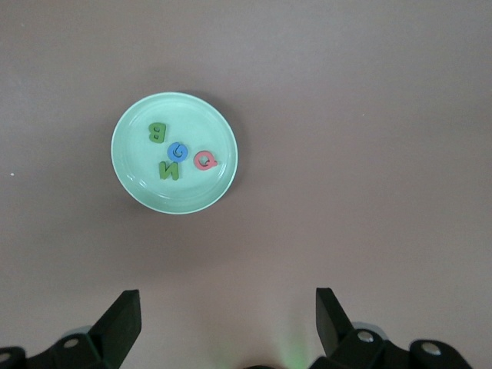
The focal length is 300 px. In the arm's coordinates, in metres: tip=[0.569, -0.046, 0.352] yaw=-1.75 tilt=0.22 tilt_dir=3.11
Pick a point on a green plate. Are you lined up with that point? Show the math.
Green plate: at (134, 172)
Going straight down, the gripper lands at: (231, 153)
Error right in the picture ≈ -0.161 m
Error up in the picture ≈ -0.029 m
Picture right, in the arm's axes = (cos(yaw), sin(yaw)) = (cos(-1.75), sin(-1.75)) = (-0.178, -0.984)
Picture up, in the arm's axes = (-sin(yaw), cos(yaw)) = (0.984, -0.178)
Move = error right × picture right + error up × picture up = -0.161 × (-0.178, -0.984) + (-0.029) × (0.984, -0.178) = (0.000, 0.164) m
Goal = tip + move = (0.569, -0.046) + (0.000, 0.164) = (0.569, 0.118) m
Length of the move = √(0.000² + 0.164²) = 0.164 m
Lined up (within 0.02 m)? 0.164 ≥ 0.02, so no
